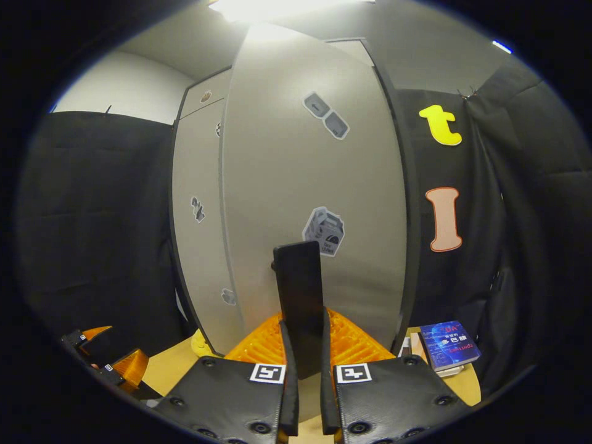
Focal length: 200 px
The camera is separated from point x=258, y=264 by 7.7 inches.
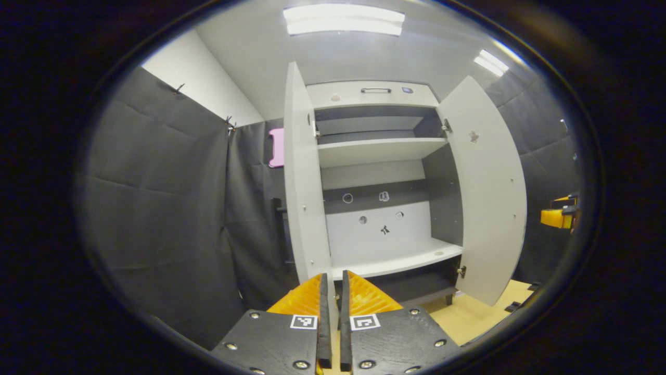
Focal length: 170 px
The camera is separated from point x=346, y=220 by 31.1 inches.
